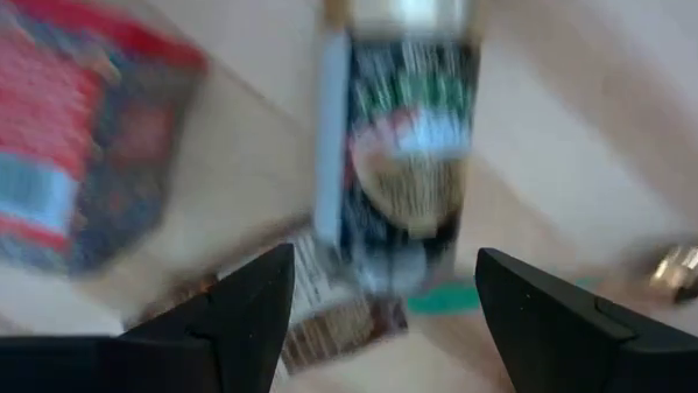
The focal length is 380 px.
What depth does the camera see pixel (x=388, y=282) at?
a) 8.9 in b) 5.2 in c) 3.0 in
=> b
dist pixel (x=505, y=22) to pixel (x=536, y=116)?
a) 3.1 in b) 1.8 in
=> b
How far does the camera sit from pixel (x=184, y=309)?
a) 12.8 in b) 28.1 in c) 2.6 in d) 5.8 in
=> c
Find out if pixel (x=536, y=116) is farther than 4 in from the camera
a) No b) Yes
=> b
Which is nearer to the camera, would you say: pixel (x=647, y=184) or pixel (x=260, y=28)?
a) pixel (x=647, y=184) b) pixel (x=260, y=28)
=> b
I'm trying to tell which is farther from the camera, pixel (x=339, y=119) or pixel (x=505, y=22).
a) pixel (x=505, y=22) b) pixel (x=339, y=119)
=> a
How much distance lies between pixel (x=184, y=309) and pixel (x=260, y=28), point to point?
a) 10.3 in b) 5.2 in c) 20.2 in
=> b
